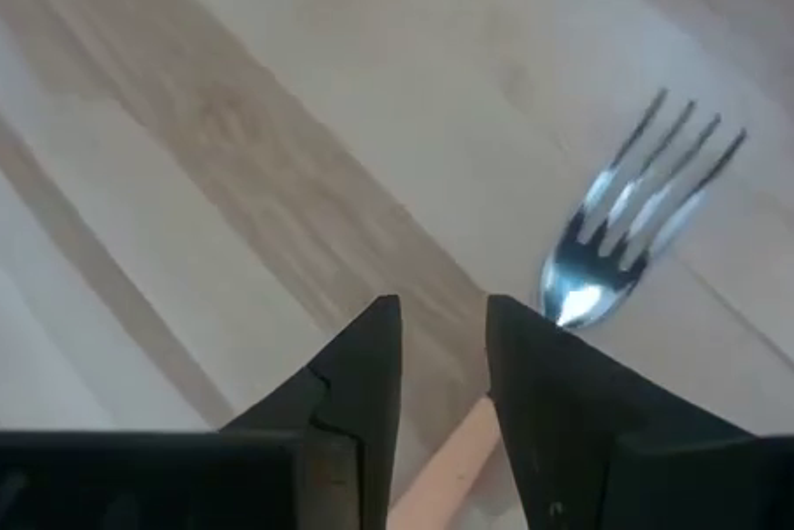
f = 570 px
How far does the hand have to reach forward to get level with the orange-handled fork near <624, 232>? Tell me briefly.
Roughly 4.6 centimetres ahead of the tips.

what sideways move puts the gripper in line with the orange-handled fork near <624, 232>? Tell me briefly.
Probably 5.2 centimetres right.

